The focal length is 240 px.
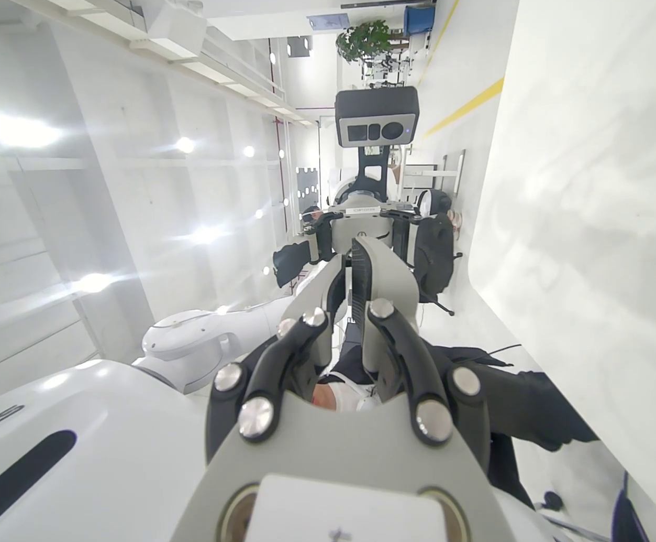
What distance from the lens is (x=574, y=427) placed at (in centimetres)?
49.2

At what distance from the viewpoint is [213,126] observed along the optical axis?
15.573 feet

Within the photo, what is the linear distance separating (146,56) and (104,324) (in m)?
4.204

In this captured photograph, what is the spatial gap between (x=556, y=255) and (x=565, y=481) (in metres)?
1.410

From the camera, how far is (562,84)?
233 mm

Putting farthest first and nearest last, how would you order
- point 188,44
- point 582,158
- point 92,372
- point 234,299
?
1. point 234,299
2. point 188,44
3. point 92,372
4. point 582,158

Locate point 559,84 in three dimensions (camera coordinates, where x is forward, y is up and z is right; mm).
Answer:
(237, 223, 276)

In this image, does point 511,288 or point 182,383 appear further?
point 182,383

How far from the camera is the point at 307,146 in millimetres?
6784

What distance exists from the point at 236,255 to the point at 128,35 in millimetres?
3832

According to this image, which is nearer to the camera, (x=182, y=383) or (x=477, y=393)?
(x=477, y=393)

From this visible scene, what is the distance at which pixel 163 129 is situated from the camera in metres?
3.974

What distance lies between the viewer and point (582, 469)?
2.951 feet

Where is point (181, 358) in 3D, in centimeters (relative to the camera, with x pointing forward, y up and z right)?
(43.1, -14.5, -24.4)

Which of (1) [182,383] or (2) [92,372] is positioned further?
(1) [182,383]

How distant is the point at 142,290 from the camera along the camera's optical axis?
3.914 metres

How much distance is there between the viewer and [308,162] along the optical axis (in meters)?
6.909

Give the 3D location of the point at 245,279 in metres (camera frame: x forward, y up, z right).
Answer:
(5.701, -0.157, -1.908)

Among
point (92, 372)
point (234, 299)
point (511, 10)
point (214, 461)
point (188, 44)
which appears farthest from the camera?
point (234, 299)

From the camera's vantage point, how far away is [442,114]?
9.910ft

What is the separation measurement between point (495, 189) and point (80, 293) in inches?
186.38

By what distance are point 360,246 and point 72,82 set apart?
499.6cm

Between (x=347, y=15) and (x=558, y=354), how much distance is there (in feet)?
18.786
